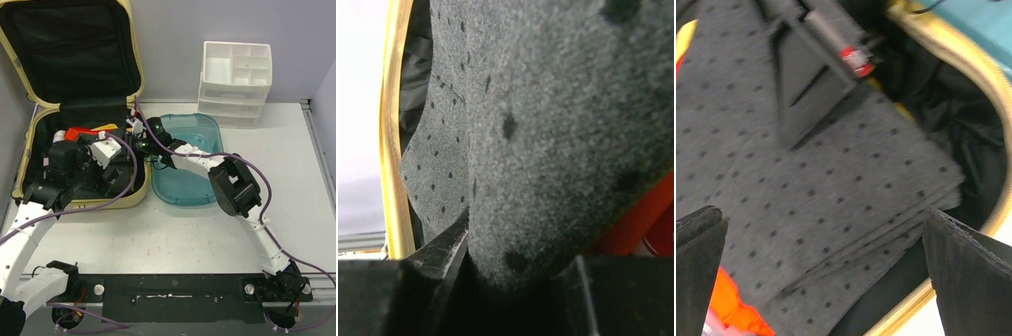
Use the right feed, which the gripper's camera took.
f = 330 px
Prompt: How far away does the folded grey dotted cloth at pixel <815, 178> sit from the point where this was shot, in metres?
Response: 0.253 m

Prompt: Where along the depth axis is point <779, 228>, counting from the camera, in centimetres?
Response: 25.5 cm

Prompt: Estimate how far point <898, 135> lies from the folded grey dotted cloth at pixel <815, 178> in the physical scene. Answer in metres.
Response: 0.070 m

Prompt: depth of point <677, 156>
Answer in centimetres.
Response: 27.5 cm

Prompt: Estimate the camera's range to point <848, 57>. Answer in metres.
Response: 0.195 m

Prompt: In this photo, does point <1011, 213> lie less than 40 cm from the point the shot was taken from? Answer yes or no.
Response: Yes

